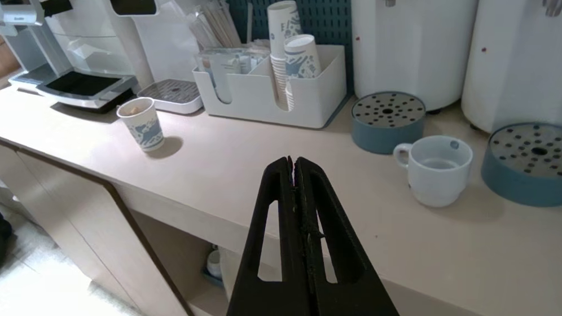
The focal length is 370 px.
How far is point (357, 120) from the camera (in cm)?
60.8
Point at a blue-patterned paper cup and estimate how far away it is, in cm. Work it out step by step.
Pixel: (303, 66)
Opposite edges: (301, 34), (304, 77)
Size in pixels = sqrt((304 - 301)^2 + (77 - 34)^2) = 43 px
Real size ≈ 7.4 cm
Distance from the camera = focal length * real size / size in pixels = 370 * 7.4 / 43 = 63.7 cm
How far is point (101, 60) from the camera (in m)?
0.951
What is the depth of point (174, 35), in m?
0.802
